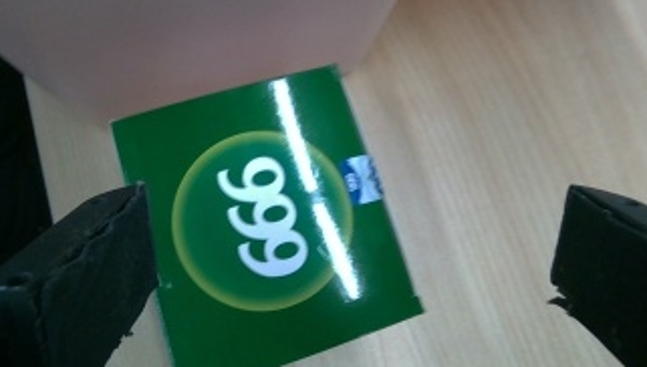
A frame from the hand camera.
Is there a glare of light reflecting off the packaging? Yes, a bright white streak of light reflects off it.
What distance is there between the green box at [265, 234] and the surface at [470, 271], in m? No need to be exact. 0.13
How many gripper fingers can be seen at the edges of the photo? Two gripper fingers can be seen.
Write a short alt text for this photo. A green box with white digits inside a yellow-edged circle lies on a pale wooden surface between two dark gripper fingers.
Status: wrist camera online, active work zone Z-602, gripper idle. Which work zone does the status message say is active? Z-602
